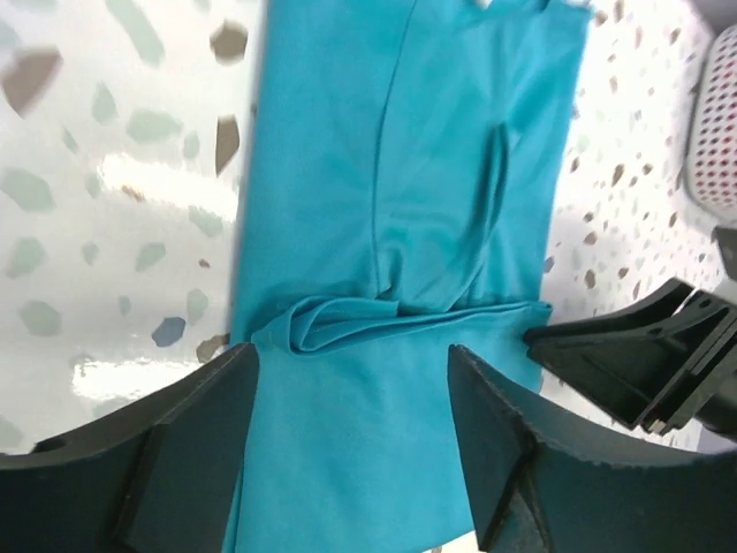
- Depth to the point at (264, 59), please.
- 8.4 inches
- If you stretched a string from the point at (591, 272) straight to the point at (555, 446), how long would it be?
- 15.3 inches
- Depth estimate for the point at (591, 272), please.
- 16.3 inches
- How far back from the point at (555, 446) is the point at (481, 81) along the optical axis?
- 9.0 inches
- How far is the point at (361, 194) from me, looking through this camera?
- 9.8 inches
- What distance is the point at (367, 91) from the camera at?
- 9.6 inches
- Quick one: depth of the point at (159, 418)?
- 3.3 inches
